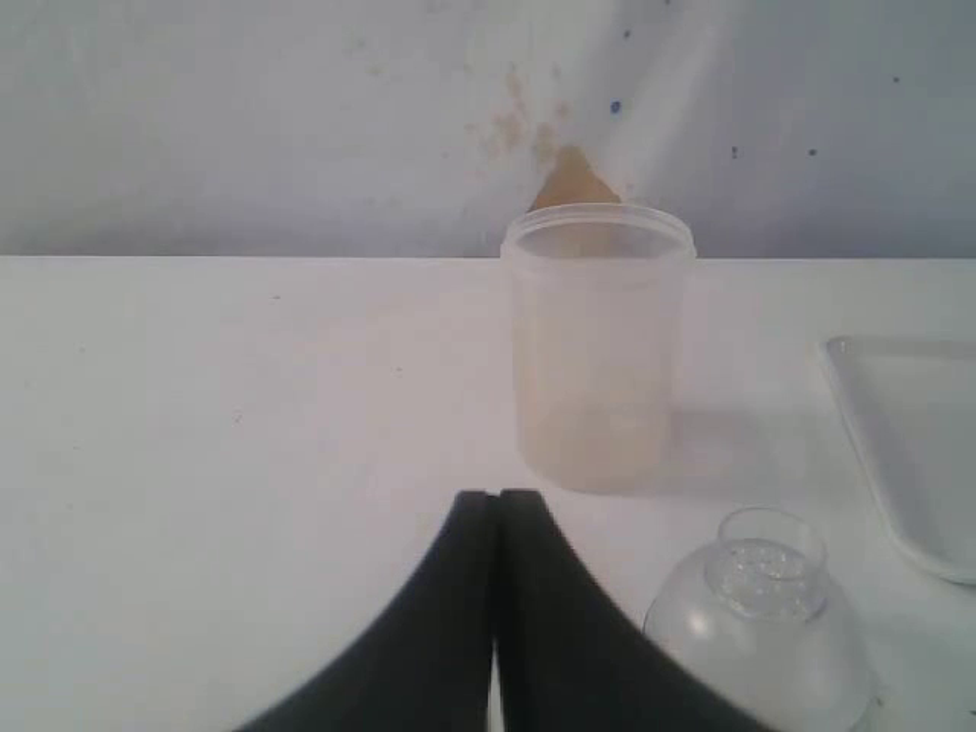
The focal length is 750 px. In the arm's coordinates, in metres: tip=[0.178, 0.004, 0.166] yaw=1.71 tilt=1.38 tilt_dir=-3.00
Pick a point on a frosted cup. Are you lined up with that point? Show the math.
Frosted cup: at (598, 270)
Where the gripper would land, going straight down: below the image
Gap right in the image ≈ 0.050 m
Gap up in the image ≈ 0.225 m
Image right, in the arm's axes = (cos(yaw), sin(yaw)) = (cos(1.71), sin(1.71)) = (-0.139, 0.990)
Image up, in the arm's axes = (-sin(yaw), cos(yaw)) = (-0.990, -0.139)
Move = gap right × image right + gap up × image up = 0.050 × (-0.139, 0.990) + 0.225 × (-0.990, -0.139) = (-0.230, 0.018) m
Goal = tip + move = (0.178, 0.004) + (-0.230, 0.018) = (-0.052, 0.022) m
Distance to move = √((-0.230)² + 0.018²) = 0.231 m
Lined up (within 0.02 m)? 0.231 ≥ 0.02, so no
